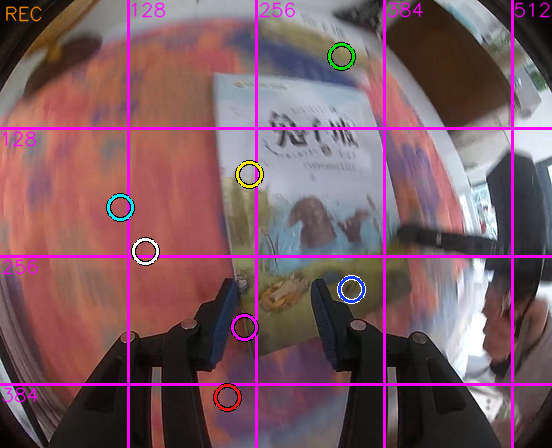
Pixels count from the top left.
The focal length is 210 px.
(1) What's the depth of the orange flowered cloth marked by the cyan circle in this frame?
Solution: Approximately 11.1cm.
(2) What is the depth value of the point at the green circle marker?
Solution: Roughly 21.6cm.
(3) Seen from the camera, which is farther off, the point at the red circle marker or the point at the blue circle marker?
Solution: The point at the blue circle marker is deeper.
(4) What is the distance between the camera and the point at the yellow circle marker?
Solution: 14.1cm or so.
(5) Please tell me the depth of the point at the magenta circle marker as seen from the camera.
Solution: The point at the magenta circle marker sits about 12.6cm away.
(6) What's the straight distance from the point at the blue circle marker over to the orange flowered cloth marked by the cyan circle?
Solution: Around 17.6cm, point to point.
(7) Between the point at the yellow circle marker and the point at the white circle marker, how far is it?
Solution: Looks like 8.6cm.
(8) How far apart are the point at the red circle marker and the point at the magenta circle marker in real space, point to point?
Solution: Around 5.7cm, point to point.
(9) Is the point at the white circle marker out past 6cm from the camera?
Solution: yes
